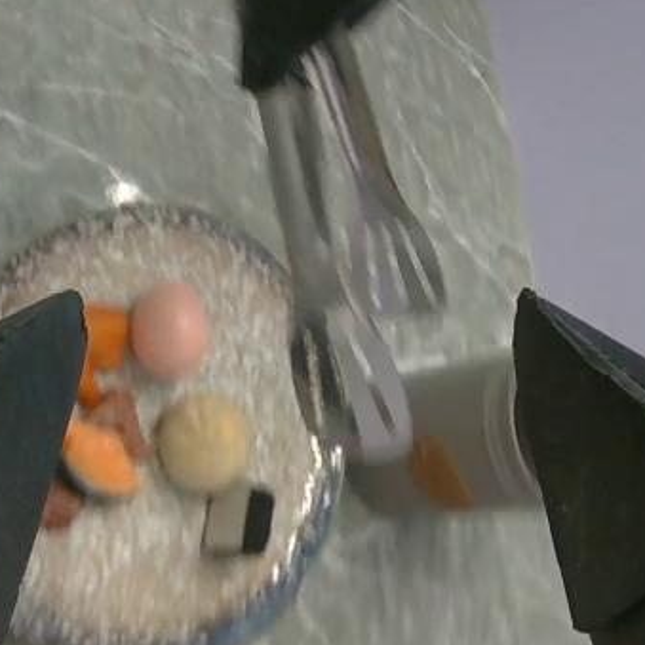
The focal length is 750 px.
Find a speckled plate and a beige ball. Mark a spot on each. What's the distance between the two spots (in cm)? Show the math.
Speckled plate: pixel (122, 594), depth: about 41.2 cm
Beige ball: pixel (202, 432), depth: about 43.6 cm
Difference in the image plane: about 9.3 cm
Depth difference = 43.6 - 41.2 = 2.4 cm
Distance = sqrt(difference in the image plane^2 + depth difference^2) = sqrt(9.3^2 + 2.4^2) = 9.6 cm
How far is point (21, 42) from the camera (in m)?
0.489
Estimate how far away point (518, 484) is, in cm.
45.1
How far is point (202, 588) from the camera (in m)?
0.443
